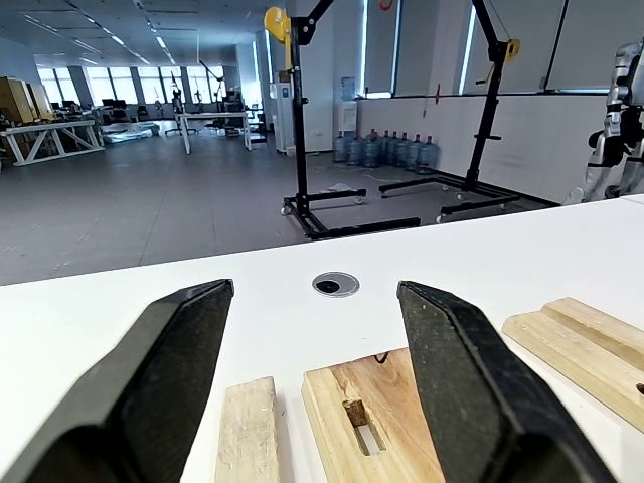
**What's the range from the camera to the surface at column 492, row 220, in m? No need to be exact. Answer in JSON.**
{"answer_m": 0.55}

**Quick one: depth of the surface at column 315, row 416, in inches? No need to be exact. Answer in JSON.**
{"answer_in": 8}

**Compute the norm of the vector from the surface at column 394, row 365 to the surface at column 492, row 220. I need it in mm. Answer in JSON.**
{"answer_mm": 442}

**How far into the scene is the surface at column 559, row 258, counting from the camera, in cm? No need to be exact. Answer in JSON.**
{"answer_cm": 43}

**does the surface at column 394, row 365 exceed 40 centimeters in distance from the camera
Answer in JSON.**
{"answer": false}

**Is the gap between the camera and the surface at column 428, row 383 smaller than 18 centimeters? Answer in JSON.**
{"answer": true}

